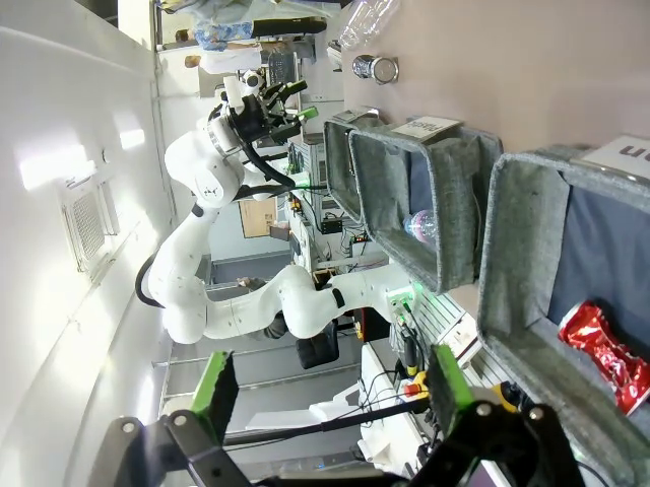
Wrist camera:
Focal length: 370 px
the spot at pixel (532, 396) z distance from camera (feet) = 1.0
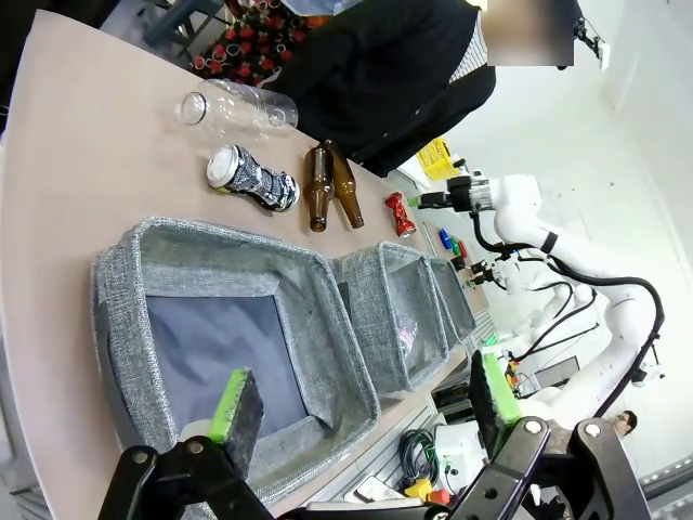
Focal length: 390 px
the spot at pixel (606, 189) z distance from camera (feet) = 9.7
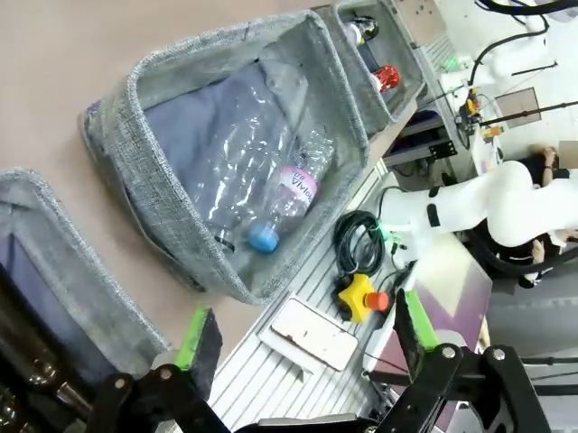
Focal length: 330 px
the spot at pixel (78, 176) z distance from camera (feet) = 1.0
